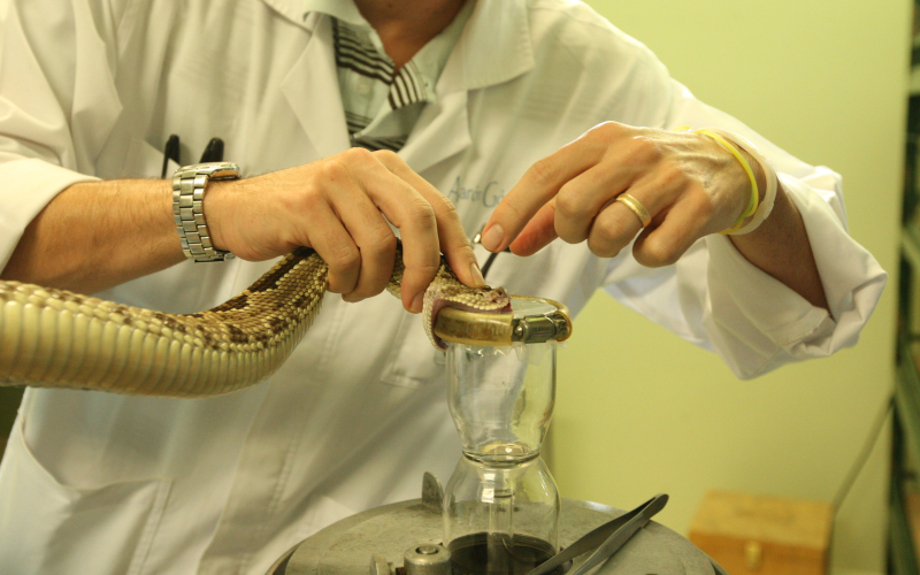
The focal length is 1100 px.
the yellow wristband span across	6.3 centimeters
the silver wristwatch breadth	4.3 centimeters
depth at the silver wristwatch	67.9 centimeters
